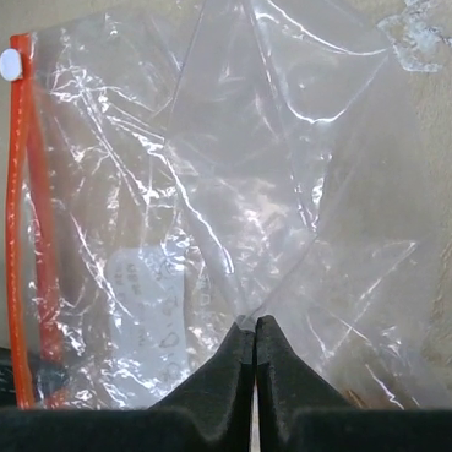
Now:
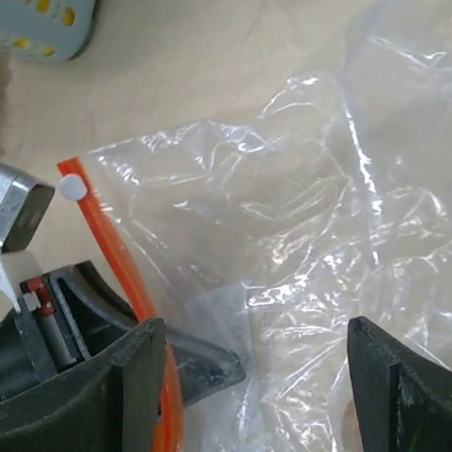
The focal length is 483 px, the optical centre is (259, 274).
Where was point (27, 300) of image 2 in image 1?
moved
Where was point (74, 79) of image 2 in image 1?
out of view
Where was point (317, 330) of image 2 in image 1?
hidden
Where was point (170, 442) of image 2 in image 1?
out of view
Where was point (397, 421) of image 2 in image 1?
on the gripper
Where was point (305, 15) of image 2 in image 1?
out of view
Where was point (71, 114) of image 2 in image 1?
out of view
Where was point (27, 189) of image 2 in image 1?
moved
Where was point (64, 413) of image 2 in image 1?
on the gripper
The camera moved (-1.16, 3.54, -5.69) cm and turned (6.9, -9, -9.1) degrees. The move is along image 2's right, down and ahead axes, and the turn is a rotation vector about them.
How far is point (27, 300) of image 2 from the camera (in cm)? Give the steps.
Match in image 1: it moved, so can't triangulate
Depth by eye ≈ 24.8 cm
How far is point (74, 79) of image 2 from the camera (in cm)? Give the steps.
Match in image 1: out of view, so can't triangulate
Depth by eye ≈ 42.0 cm
